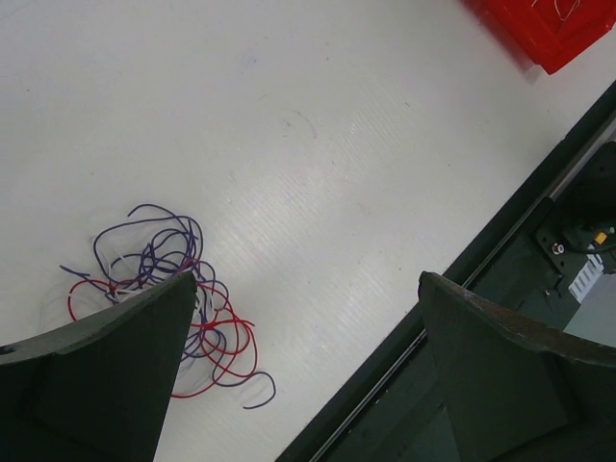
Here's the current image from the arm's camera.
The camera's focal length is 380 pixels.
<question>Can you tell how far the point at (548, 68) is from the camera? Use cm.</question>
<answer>Roughly 45.3 cm from the viewpoint.</answer>
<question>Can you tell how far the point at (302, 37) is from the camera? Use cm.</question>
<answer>Roughly 38.6 cm from the viewpoint.</answer>
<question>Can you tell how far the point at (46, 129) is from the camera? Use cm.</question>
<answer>Roughly 31.2 cm from the viewpoint.</answer>
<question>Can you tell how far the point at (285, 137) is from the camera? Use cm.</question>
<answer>Roughly 37.4 cm from the viewpoint.</answer>
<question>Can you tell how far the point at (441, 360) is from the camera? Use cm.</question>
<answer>Roughly 12.4 cm from the viewpoint.</answer>
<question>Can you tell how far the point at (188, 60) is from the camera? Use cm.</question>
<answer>Roughly 35.0 cm from the viewpoint.</answer>
